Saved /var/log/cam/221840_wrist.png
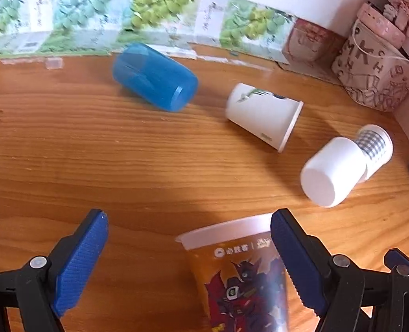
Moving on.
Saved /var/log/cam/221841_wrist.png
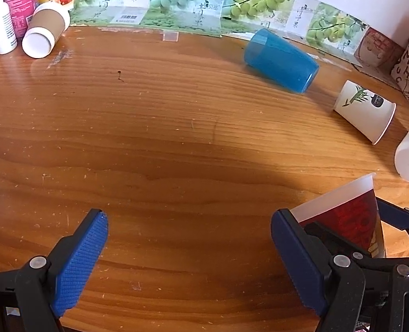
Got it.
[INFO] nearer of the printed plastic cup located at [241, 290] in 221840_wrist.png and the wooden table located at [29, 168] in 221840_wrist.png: printed plastic cup
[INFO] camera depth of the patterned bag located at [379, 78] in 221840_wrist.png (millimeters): 411
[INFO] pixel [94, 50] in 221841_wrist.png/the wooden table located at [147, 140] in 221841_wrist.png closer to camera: wooden table located at [147, 140] in 221841_wrist.png
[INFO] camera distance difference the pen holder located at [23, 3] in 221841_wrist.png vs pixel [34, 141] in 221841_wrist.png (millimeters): 49
